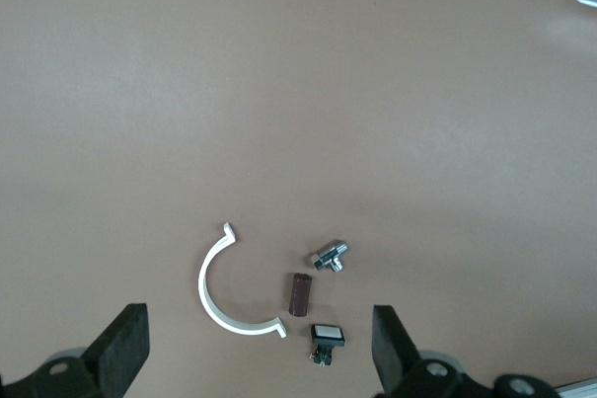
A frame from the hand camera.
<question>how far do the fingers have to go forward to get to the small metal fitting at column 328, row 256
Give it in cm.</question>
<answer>That'd be 42.1 cm.</answer>
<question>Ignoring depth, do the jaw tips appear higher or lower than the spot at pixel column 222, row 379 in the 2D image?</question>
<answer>The jaw tips are higher in the 2D image.</answer>
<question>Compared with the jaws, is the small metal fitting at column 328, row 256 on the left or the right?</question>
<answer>Right!</answer>
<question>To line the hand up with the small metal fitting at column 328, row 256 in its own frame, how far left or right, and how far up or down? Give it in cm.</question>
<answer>The gripper should go 7.7 cm to the right and 8.9 cm down.</answer>
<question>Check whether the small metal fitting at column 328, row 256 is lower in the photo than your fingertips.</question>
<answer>No.</answer>
